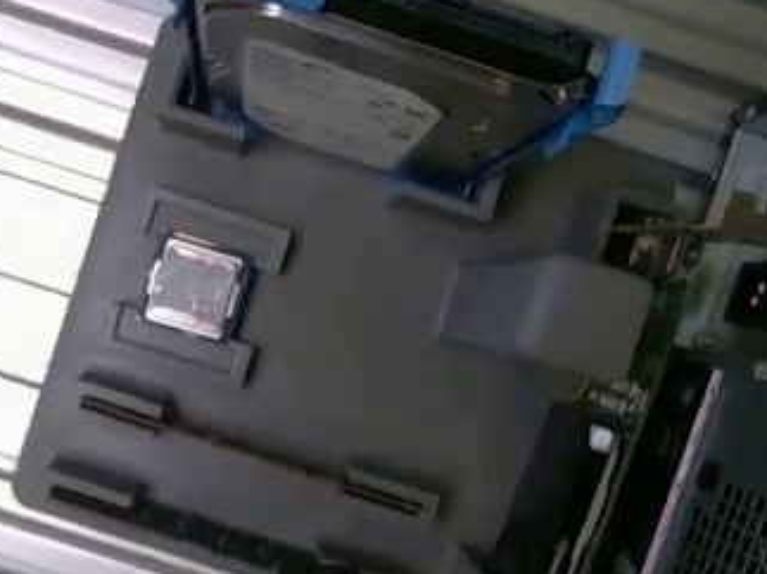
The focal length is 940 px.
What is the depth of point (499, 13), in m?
0.223
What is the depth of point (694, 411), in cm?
32.9
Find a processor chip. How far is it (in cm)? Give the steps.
Location: (193, 292)
Edge pixels: (150, 273), (238, 301)
Size in pixels = √((238 - 150)² + (301 - 273)²) = 92 px
True size ≈ 3.5 cm
Depth = focal length × true size / size in pixels = 940 × 3.5 / 92 = 35.8 cm
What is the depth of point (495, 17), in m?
0.223
